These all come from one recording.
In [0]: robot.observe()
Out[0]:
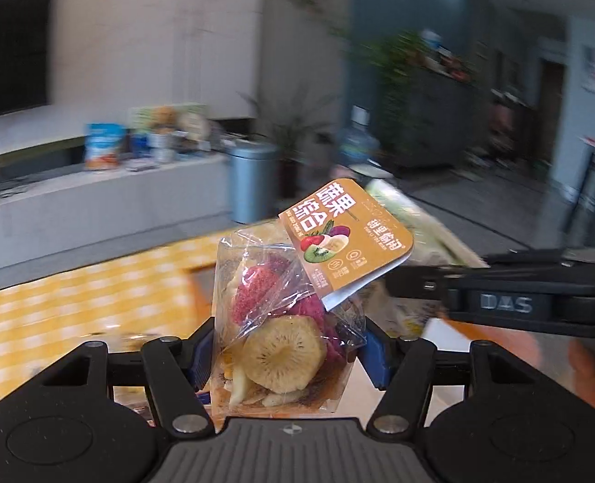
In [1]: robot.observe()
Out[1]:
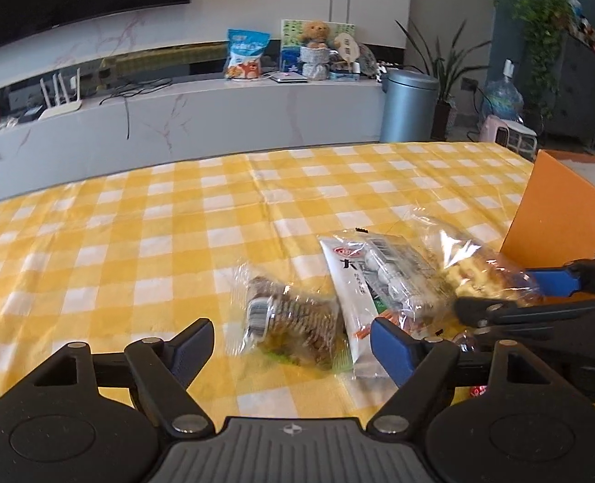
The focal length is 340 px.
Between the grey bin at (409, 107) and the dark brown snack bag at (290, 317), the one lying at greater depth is the grey bin.
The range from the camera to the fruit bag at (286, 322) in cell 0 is 11 cm.
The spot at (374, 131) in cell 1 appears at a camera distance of 162 cm.
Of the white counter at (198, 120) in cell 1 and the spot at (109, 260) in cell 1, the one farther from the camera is the white counter at (198, 120) in cell 1.
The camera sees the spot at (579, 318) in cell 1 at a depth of 11 cm.
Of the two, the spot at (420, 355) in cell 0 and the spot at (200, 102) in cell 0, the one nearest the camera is the spot at (420, 355) in cell 0.
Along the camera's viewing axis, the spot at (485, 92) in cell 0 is 359 cm out.
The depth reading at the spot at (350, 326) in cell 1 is 20 cm.
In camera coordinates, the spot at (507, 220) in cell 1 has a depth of 35 cm.
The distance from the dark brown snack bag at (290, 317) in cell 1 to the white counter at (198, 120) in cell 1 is 133 cm.
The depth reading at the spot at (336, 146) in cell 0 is 252 cm.
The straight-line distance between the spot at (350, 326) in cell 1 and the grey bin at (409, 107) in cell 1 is 147 cm.
